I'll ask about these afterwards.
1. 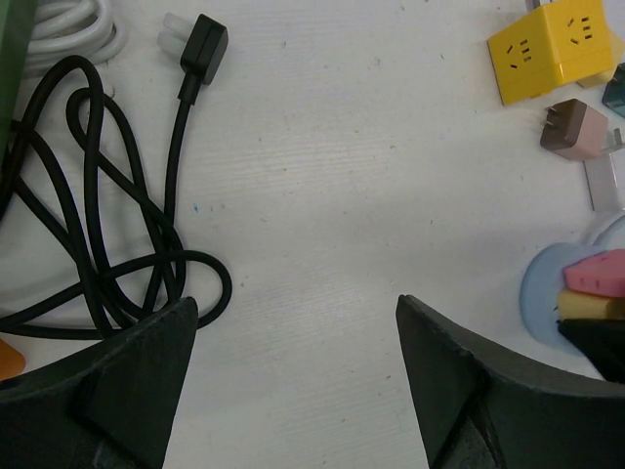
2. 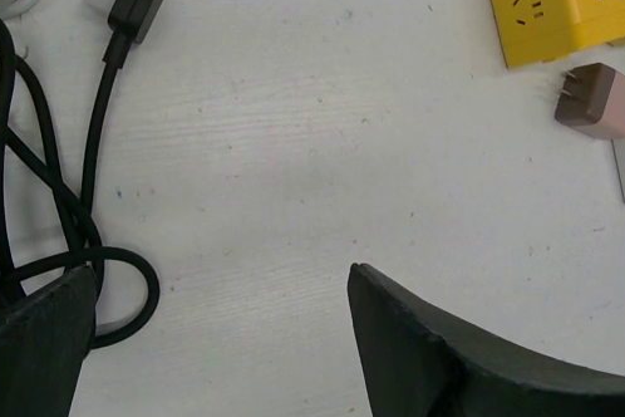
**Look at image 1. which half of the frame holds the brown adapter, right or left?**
right

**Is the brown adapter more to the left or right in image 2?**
right

